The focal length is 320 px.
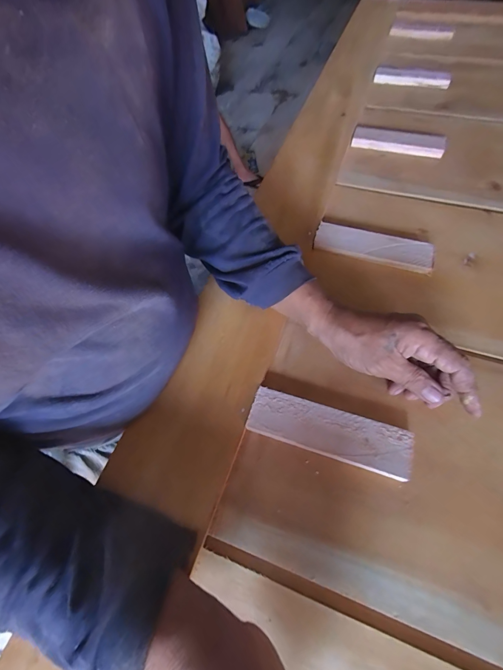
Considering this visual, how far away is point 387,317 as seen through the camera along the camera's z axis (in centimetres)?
30.3

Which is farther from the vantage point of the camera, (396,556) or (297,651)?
(396,556)

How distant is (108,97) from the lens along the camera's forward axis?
0.183 meters

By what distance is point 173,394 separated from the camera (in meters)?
0.340

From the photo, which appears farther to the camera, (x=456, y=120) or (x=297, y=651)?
(x=456, y=120)

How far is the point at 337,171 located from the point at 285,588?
56.1 centimetres

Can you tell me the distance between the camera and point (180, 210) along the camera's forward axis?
34.9 cm

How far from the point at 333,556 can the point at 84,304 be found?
0.926ft

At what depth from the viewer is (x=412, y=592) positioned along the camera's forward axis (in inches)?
9.87

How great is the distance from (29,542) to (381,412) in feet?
1.037

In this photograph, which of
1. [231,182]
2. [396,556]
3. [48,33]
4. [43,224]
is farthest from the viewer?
[231,182]

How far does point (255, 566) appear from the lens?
0.266 metres

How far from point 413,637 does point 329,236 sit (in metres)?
0.420

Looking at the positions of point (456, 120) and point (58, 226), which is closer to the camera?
point (58, 226)

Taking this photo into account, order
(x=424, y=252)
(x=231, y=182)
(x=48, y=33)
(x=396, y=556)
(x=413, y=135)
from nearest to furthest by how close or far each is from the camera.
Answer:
(x=48, y=33), (x=396, y=556), (x=231, y=182), (x=424, y=252), (x=413, y=135)

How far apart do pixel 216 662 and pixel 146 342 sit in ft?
0.723

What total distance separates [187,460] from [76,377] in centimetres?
12.2

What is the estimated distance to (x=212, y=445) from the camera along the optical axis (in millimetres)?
302

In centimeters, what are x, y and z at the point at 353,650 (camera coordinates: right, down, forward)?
(7.6, 23.6, 23.6)

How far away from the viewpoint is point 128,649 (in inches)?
7.13

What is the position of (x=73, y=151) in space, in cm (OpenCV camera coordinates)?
(-10.2, -10.5, 18.2)

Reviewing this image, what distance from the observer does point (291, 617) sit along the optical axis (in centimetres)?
24.8

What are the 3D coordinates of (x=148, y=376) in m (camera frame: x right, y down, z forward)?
(-0.096, 0.038, 0.293)
